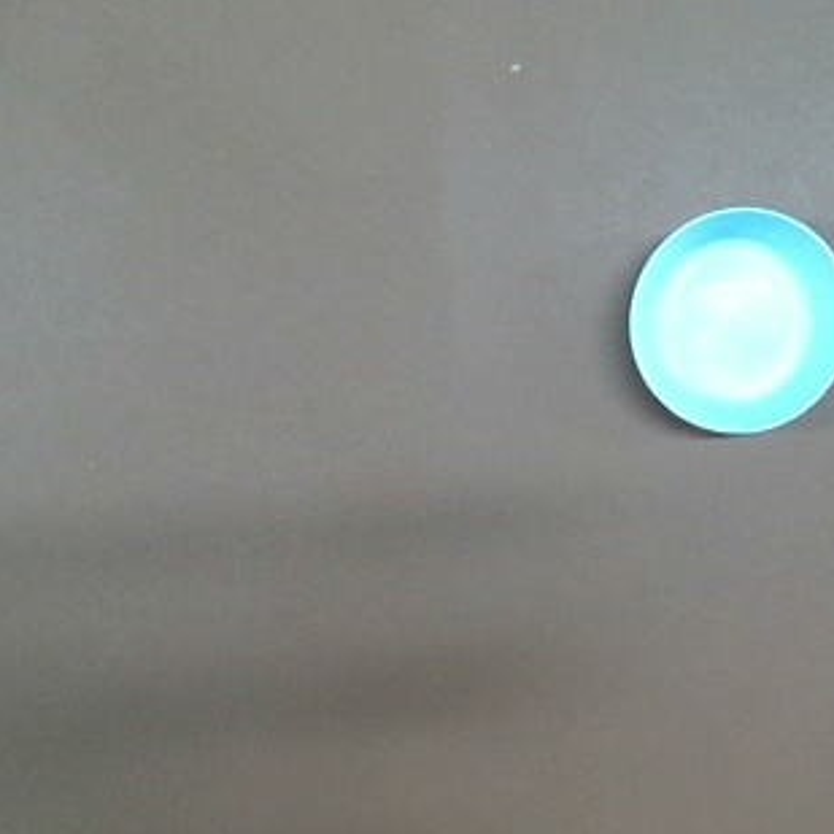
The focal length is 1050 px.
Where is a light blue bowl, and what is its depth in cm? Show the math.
Pixel: (738, 314)
Edge pixels: (740, 209), (740, 433)
Apparent size = 433 − 209 = 224 px
Physical size ≈ 12.4 cm
Distance from the camera = focal length × physical size / apparent size = 1050 × 12.4 / 224 = 58.1 cm
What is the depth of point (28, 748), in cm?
69.0
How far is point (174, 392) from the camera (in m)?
0.634
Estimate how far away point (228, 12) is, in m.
0.585
